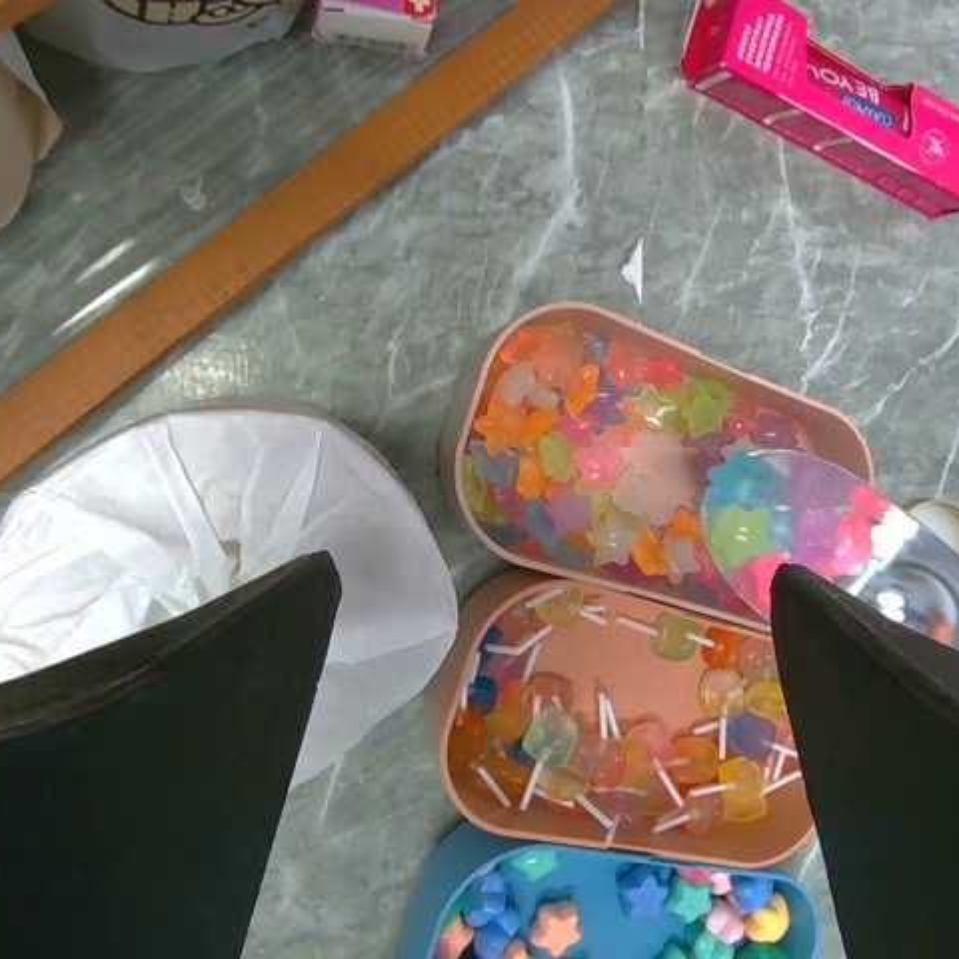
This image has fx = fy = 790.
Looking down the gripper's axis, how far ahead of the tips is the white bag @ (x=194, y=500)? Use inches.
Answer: 1.3
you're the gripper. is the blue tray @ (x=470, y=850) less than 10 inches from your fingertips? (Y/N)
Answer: Y
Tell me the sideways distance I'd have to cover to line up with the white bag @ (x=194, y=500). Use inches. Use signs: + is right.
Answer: -3.4
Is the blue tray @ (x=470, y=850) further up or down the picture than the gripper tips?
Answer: down
